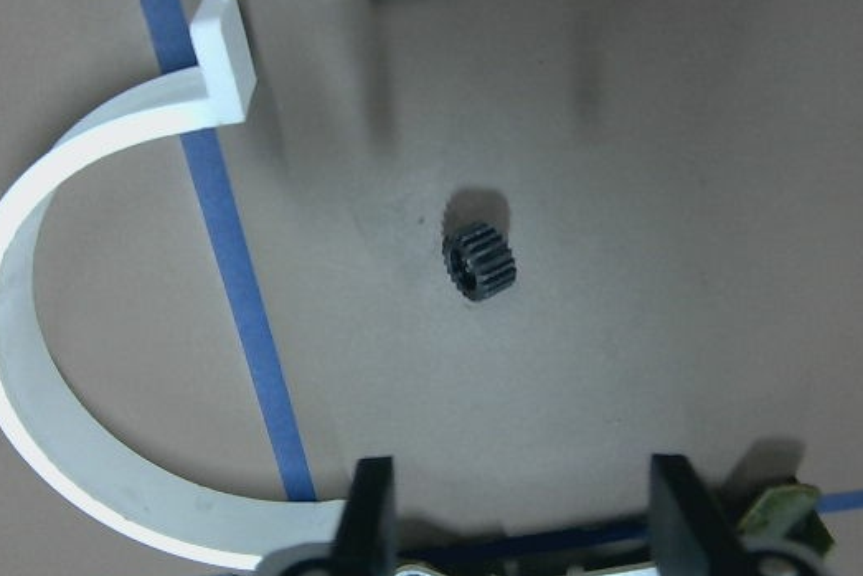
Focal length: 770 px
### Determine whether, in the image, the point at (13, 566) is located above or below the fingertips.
Below.

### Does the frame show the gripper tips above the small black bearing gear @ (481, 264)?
No.

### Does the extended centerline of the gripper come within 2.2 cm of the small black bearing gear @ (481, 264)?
no

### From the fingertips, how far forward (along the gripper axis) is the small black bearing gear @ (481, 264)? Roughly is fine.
Approximately 6 cm.

